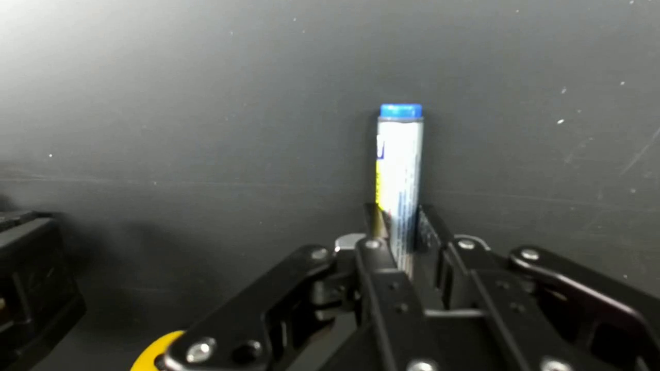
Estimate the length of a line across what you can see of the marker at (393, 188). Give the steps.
Real size ≈ 1.9 cm
Edges: (375, 188), (419, 190)
Apparent size = √((419 - 375)² + (190 - 188)²) = 44 px
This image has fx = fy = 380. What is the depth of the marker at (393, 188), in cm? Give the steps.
Depth = focal length · real size / apparent size = 380 · 1.9 / 44 = 16.4 cm
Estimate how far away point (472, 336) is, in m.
0.089
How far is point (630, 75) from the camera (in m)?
0.161
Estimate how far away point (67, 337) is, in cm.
21.0
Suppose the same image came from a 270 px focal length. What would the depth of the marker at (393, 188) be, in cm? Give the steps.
Depth = focal length · real size / apparent size = 270 · 1.9 / 44 = 11.7 cm
